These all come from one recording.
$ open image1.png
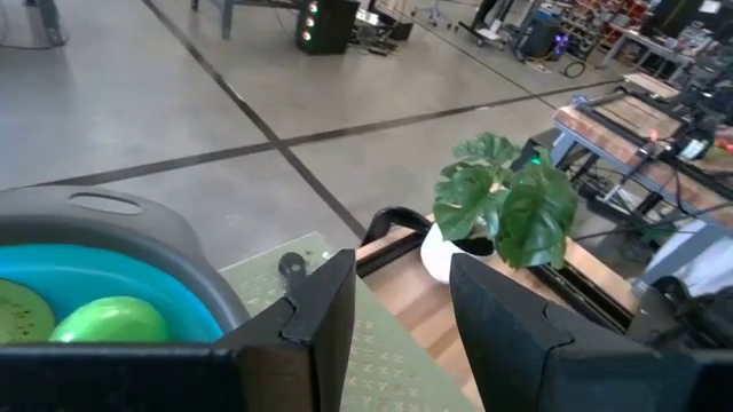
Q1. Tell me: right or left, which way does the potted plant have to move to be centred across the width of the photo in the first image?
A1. left

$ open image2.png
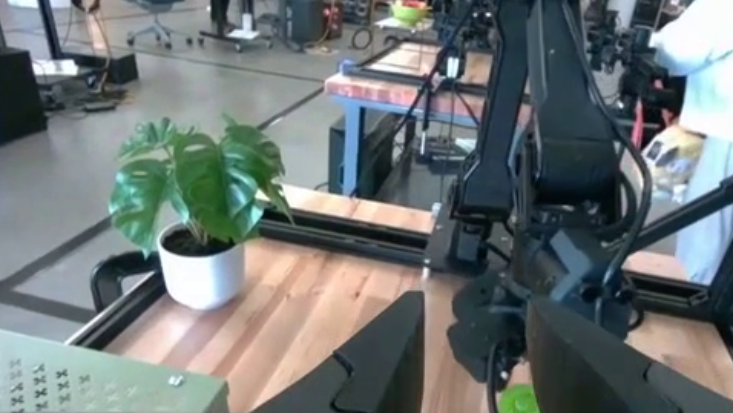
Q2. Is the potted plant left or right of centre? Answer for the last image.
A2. left

